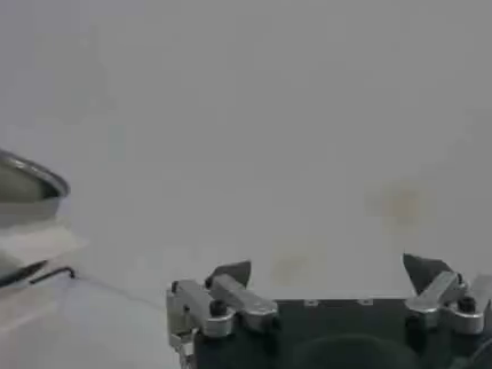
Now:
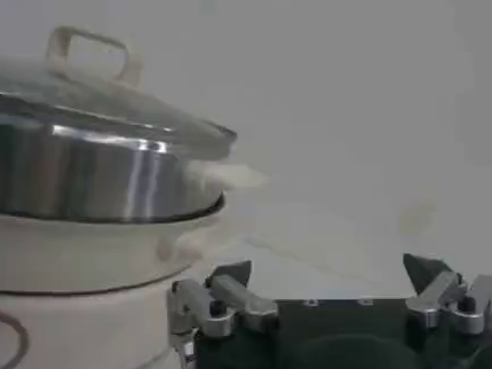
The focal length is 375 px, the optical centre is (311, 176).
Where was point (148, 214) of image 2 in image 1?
out of view
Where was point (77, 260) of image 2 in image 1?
out of view
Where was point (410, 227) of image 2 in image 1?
[281, 279]
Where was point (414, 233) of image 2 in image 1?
[285, 285]
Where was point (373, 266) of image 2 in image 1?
hidden
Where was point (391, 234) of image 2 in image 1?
[263, 285]
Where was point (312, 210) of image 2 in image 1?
[184, 258]
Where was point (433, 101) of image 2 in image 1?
[306, 157]
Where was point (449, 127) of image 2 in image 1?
[320, 183]
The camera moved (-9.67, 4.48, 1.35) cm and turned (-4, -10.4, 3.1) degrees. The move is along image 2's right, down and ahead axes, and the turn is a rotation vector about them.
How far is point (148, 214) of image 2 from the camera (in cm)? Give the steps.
Same point in image 1: out of view, so can't triangulate
Depth ≈ 28.2 cm
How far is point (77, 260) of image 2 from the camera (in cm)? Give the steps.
Same point in image 1: out of view, so can't triangulate
Depth ≈ 26.4 cm
